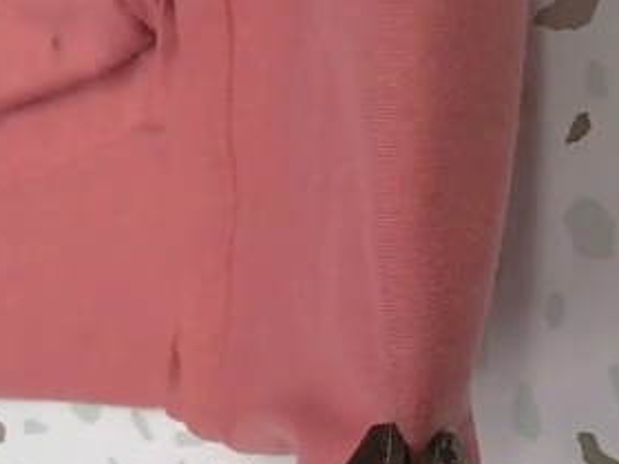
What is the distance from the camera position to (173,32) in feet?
1.050

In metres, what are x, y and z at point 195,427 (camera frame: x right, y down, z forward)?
(-0.041, 0.072, 0.325)

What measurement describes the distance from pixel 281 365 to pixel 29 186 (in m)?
0.144

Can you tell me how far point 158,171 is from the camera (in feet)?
1.133

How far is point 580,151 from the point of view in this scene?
25.1 centimetres

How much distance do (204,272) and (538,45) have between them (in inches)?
5.65

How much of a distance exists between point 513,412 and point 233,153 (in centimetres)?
13.4

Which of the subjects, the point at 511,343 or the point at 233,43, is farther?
the point at 233,43

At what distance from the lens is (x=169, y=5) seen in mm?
315

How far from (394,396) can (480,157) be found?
45mm

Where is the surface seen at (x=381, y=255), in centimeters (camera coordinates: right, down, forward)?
(1.3, 0.4, 14.8)

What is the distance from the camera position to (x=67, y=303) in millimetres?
370

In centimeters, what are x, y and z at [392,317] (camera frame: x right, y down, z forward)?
(1.4, 1.4, 14.5)

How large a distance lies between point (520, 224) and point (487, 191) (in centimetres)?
11.2

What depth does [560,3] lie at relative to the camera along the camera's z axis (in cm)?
25.5

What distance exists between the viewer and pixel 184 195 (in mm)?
330

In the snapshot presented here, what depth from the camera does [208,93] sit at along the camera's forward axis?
0.319 metres

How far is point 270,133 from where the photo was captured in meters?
0.305

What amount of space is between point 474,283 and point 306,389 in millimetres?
153
